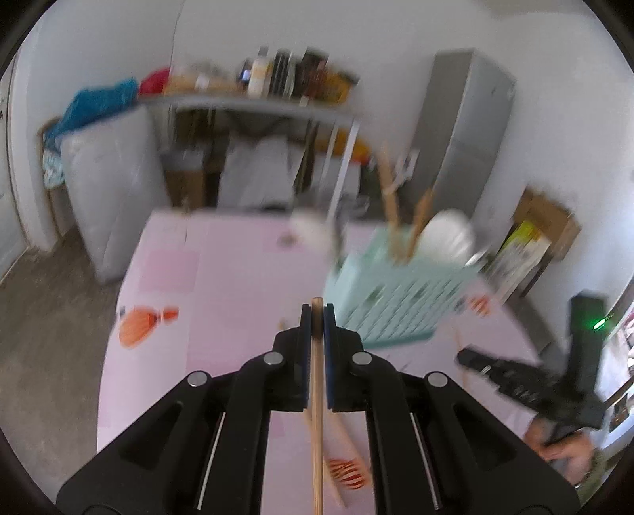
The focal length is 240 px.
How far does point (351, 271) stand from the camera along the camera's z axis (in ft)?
0.681

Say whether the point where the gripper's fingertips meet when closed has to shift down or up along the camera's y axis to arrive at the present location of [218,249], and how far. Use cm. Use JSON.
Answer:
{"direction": "up", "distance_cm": 3.9}

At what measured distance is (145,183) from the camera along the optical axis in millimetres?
726

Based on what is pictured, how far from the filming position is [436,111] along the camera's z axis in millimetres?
1687

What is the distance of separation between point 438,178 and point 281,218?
5.638ft

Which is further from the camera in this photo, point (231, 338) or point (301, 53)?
point (301, 53)

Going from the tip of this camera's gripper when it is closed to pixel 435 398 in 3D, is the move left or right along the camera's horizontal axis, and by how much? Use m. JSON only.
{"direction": "right", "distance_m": 0.037}

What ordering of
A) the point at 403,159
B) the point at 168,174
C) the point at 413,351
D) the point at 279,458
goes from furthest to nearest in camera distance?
the point at 403,159 → the point at 168,174 → the point at 413,351 → the point at 279,458

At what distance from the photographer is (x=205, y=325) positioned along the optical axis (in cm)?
25.9

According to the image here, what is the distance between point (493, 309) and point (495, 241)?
184.6 cm

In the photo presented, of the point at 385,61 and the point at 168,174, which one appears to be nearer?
the point at 168,174

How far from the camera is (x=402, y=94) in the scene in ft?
5.995

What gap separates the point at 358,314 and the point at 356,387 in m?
0.168

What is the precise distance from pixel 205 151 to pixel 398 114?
1762mm

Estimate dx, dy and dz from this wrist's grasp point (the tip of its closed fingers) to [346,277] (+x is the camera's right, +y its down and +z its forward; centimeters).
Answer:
(2.5, -1.2, 8.4)

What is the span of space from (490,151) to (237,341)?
2.327 metres

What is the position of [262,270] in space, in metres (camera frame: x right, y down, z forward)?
(-0.086, 0.028, 0.365)

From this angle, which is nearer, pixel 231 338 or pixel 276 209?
pixel 231 338

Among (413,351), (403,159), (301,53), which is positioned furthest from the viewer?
(403,159)

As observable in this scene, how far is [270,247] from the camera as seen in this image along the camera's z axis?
415mm

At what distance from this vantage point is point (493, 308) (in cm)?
41.1

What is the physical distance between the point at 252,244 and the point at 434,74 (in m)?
2.358

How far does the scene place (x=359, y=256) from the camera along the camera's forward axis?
0.198m

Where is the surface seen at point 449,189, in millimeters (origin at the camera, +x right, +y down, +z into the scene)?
(1118, -535, 1818)

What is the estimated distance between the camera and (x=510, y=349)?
31.9 centimetres

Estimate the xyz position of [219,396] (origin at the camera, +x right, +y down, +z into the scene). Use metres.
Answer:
(-0.033, 0.049, 0.067)

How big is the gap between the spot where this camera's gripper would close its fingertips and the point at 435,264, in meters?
0.143
